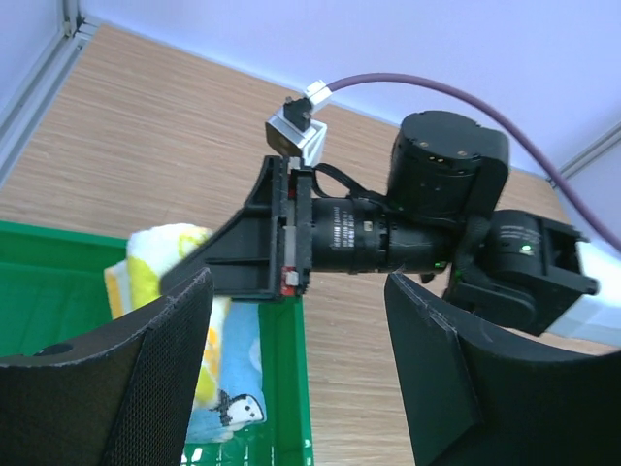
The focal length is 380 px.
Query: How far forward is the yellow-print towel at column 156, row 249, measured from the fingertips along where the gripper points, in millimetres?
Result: 76
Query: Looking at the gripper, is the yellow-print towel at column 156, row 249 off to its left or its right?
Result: left
